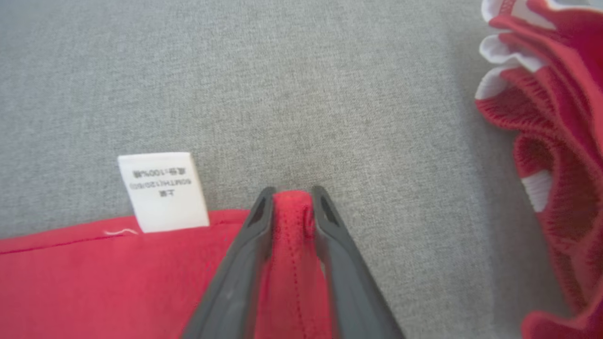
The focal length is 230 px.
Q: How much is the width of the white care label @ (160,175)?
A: ~2.7 cm.
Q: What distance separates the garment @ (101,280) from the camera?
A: ~9.6 cm.
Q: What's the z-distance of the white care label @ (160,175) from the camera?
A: ~8.3 cm.
